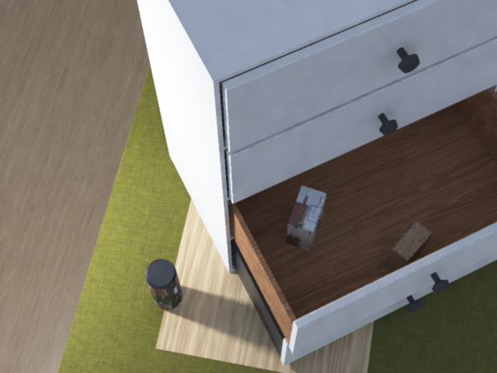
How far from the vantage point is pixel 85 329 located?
4.732 feet

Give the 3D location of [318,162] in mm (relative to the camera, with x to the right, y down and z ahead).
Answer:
(104, -35, 1193)

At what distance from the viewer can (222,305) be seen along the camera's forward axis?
4.786ft

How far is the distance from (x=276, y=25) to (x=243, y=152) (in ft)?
0.64

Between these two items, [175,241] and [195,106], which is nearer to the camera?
[195,106]

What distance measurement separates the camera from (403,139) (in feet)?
4.60

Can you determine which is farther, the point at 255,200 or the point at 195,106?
the point at 255,200

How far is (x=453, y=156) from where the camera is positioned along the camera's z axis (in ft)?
4.56

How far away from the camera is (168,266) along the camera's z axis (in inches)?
53.12

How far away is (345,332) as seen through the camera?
1.40m

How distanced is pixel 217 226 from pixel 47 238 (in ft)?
3.82

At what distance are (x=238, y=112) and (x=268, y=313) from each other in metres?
0.48

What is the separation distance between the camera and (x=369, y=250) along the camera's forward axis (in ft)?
4.32

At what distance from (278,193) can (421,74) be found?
14.38 inches

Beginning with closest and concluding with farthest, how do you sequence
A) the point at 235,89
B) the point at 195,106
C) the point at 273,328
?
the point at 235,89 → the point at 195,106 → the point at 273,328

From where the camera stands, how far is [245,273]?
138.1 centimetres

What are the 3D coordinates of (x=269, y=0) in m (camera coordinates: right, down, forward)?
(0.025, -0.216, 0.929)
